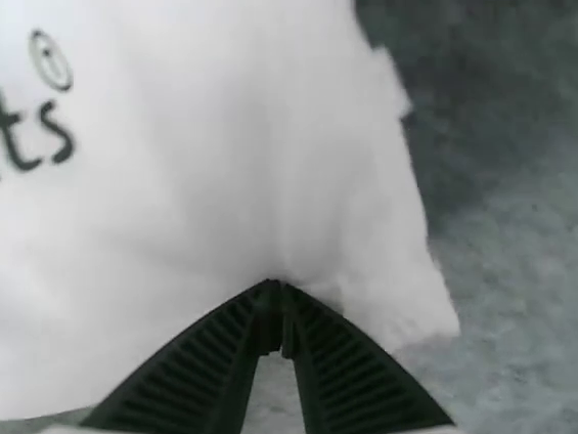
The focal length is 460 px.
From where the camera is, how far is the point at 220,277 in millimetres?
137

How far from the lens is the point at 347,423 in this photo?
83 millimetres

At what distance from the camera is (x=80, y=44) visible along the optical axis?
0.377 ft

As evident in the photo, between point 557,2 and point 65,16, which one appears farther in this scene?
point 65,16

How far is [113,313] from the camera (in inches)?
5.52

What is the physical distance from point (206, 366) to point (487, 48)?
0.090 metres

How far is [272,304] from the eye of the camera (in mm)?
121

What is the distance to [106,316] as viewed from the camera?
14.1cm

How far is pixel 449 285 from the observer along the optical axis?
126mm

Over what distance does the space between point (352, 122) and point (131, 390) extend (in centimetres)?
7.6

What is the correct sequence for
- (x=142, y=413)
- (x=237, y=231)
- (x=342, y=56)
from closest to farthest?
(x=142, y=413), (x=342, y=56), (x=237, y=231)

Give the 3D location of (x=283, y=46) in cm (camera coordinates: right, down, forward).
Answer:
(-0.1, -4.0, 10.8)

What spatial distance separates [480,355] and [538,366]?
0.058 ft

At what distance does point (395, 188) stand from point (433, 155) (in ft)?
0.041

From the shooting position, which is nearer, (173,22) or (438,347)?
(173,22)

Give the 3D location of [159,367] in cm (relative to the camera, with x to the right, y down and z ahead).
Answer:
(-2.6, 3.1, 9.6)

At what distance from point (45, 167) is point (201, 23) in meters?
0.057

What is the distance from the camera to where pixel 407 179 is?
11.6 cm

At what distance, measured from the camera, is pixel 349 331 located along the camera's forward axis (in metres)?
0.109

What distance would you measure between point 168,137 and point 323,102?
40mm

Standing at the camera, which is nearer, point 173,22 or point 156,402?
point 156,402

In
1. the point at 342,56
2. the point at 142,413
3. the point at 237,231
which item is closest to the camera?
the point at 142,413

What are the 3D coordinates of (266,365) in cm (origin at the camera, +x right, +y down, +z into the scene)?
(-0.7, 4.9, 15.3)
